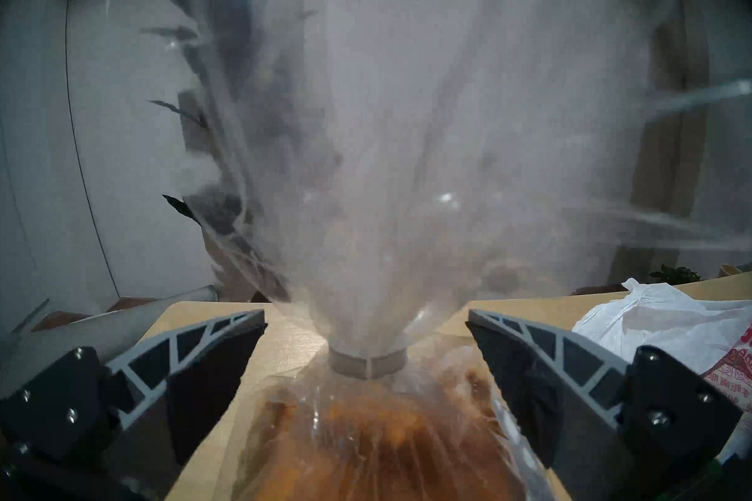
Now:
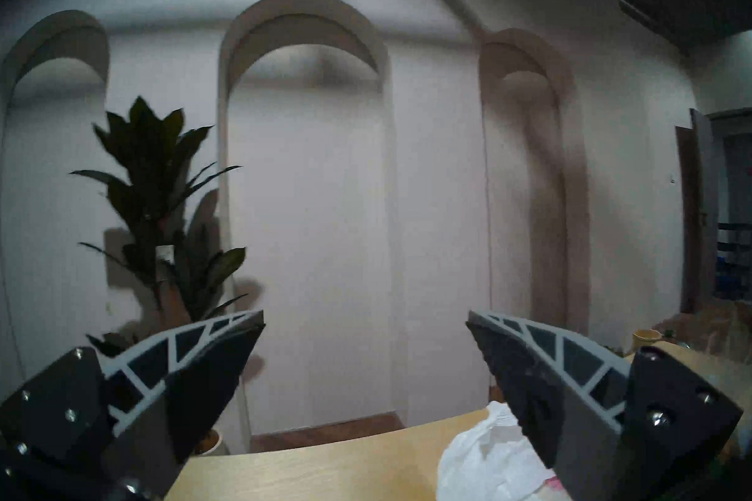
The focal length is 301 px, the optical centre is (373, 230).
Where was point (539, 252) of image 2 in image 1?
[648, 157]
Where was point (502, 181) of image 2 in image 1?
[622, 64]
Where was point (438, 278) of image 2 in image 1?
[533, 165]
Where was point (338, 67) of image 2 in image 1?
out of view
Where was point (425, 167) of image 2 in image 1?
[537, 28]
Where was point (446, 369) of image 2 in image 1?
[521, 263]
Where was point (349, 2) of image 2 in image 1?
out of view
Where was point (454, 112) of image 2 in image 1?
out of view
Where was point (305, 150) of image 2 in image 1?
[392, 1]
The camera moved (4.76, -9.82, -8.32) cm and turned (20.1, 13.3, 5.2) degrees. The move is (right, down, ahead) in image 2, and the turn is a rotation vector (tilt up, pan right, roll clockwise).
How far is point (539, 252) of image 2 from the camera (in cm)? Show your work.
Same point in image 1: (648, 157)
Lens distortion: too large to triangulate
Depth ≈ 189.8 cm
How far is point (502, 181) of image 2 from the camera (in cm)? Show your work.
Same point in image 1: (622, 64)
Lens distortion: too large to triangulate
Depth ≈ 182.2 cm
